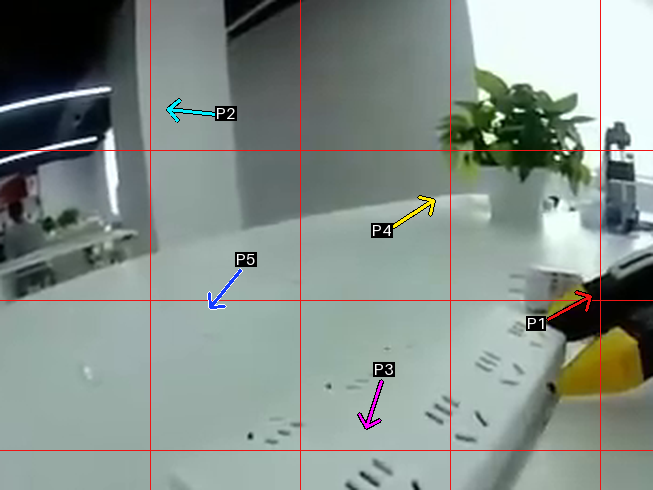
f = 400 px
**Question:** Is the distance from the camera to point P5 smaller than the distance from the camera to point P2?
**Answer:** yes

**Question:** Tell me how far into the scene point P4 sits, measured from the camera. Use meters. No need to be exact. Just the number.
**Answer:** 1.37

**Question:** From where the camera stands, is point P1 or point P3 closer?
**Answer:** point P3

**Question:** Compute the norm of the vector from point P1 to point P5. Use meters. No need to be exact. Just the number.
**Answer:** 0.35

